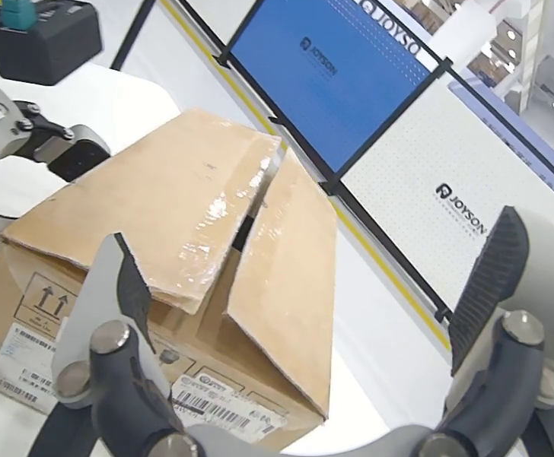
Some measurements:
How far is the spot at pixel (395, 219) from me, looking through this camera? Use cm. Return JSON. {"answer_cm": 242.3}
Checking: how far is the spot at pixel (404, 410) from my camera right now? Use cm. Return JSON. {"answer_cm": 156.4}
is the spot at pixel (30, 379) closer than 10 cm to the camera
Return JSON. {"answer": false}
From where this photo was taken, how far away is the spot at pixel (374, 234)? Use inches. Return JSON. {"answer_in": 99.2}
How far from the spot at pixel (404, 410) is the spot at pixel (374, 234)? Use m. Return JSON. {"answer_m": 1.191}
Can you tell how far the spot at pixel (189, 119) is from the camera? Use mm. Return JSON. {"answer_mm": 430}
